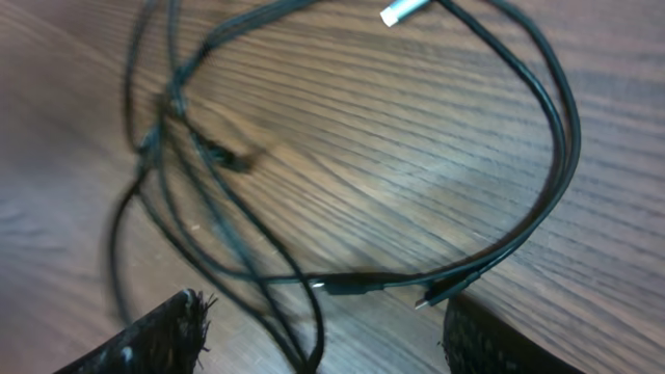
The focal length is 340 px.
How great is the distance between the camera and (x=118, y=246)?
0.853 feet

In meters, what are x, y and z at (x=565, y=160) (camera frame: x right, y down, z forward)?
(0.120, -0.013, 0.169)

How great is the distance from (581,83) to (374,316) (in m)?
0.165

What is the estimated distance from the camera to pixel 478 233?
0.179 m

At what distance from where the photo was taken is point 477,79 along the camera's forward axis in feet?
0.613

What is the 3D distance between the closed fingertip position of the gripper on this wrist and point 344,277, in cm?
10.8

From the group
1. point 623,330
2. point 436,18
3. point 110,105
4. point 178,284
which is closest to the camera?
point 623,330

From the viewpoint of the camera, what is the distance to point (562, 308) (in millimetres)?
163

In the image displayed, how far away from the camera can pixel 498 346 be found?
6.5 centimetres

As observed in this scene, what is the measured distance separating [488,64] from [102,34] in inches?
12.25

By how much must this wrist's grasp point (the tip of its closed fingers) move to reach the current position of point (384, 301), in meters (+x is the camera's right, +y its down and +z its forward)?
(0.032, 0.031, 0.096)

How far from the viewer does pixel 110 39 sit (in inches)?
11.27

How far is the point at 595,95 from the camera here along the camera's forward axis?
168 millimetres

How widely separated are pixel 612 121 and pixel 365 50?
13.6 cm

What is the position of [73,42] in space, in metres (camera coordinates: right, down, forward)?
(-0.231, -0.130, 0.301)

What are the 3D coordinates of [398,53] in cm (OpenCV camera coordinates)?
(4.2, -8.0, 20.3)

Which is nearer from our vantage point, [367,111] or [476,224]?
[476,224]

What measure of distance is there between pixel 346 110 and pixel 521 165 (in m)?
0.103

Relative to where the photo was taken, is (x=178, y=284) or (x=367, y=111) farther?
(x=178, y=284)

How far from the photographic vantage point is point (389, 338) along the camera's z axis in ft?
0.619

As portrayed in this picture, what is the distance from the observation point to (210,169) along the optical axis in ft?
0.784

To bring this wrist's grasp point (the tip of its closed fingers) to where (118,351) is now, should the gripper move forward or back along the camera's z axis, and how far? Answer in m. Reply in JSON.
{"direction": "back", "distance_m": 0.034}

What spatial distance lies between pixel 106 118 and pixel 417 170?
255 mm

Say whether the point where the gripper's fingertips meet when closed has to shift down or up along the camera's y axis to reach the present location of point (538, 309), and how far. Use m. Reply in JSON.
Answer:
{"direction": "down", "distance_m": 0.027}

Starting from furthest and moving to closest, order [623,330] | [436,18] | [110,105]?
[110,105], [436,18], [623,330]

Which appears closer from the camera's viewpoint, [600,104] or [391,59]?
[600,104]

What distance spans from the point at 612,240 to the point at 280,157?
18.5cm
